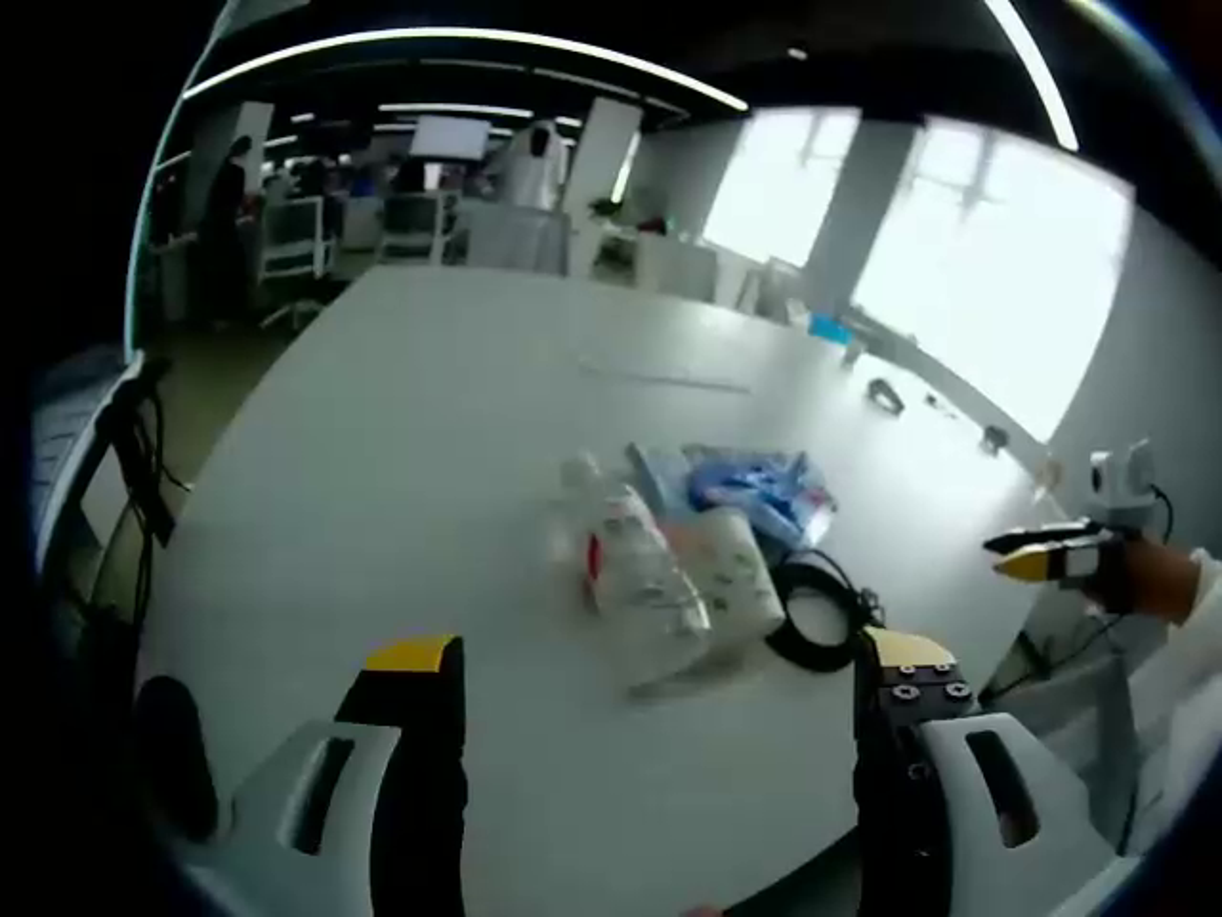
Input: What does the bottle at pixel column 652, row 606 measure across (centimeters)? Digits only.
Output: 5.3
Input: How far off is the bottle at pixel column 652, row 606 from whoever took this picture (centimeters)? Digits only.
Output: 23.3
